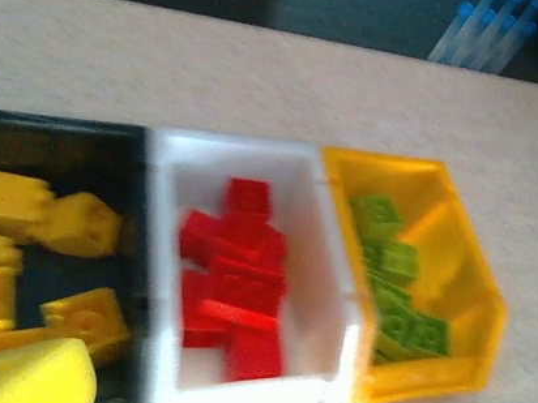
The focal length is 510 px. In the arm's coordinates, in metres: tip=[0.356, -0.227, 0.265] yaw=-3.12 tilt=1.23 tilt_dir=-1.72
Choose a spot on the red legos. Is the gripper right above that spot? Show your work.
Red legos: pixel (233, 287)
Spot straight below the gripper: below the image
Offset right in the image ≈ 0.018 m
Offset up in the image ≈ 0.121 m
Image right, in the arm's axes = (cos(yaw), sin(yaw)) = (cos(-3.12), sin(-3.12)) = (-1.000, -0.022)
Image up, in the arm's axes = (-sin(yaw), cos(yaw)) = (0.022, -1.000)
Move = offset right × image right + offset up × image up = 0.018 × (-1.000, -0.022) + 0.121 × (0.022, -1.000) = (-0.015, -0.121) m
Goal = tip + move = (0.356, -0.227) + (-0.015, -0.121) = (0.341, -0.348) m
Distance to move = √((-0.015)² + (-0.121)²) = 0.122 m
Lined up (within 0.02 m)? 0.122 ≥ 0.02, so no
